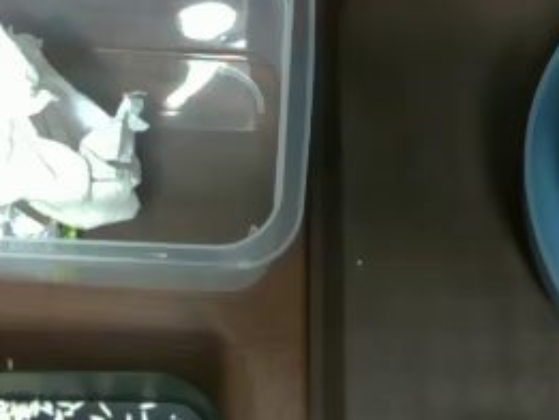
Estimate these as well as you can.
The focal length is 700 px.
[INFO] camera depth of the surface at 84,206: 269 mm
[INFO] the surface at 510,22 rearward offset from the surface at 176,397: 51 mm
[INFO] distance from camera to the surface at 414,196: 308 mm
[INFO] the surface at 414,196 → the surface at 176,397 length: 132 mm
